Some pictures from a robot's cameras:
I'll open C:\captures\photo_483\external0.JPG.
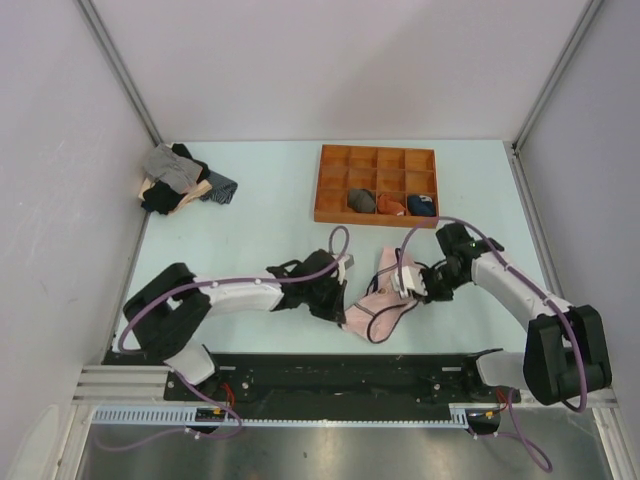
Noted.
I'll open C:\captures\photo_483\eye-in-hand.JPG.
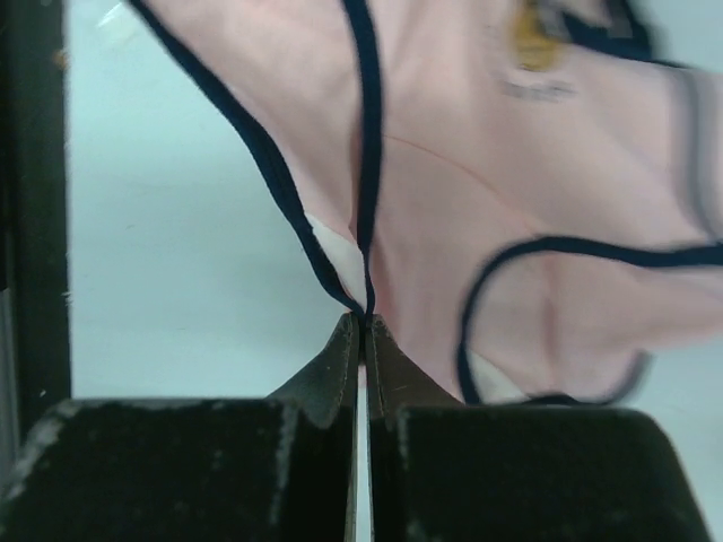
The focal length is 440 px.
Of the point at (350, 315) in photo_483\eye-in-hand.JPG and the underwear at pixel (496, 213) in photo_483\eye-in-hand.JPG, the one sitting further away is the underwear at pixel (496, 213) in photo_483\eye-in-hand.JPG.
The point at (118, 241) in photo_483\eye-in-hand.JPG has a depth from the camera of 176 mm.
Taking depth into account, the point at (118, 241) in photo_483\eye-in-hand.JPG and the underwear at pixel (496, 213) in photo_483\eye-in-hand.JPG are 149 mm apart.
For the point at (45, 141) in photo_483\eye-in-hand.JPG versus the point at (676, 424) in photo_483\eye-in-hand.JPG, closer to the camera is the point at (45, 141) in photo_483\eye-in-hand.JPG.
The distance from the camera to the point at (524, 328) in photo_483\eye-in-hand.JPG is 195 mm.
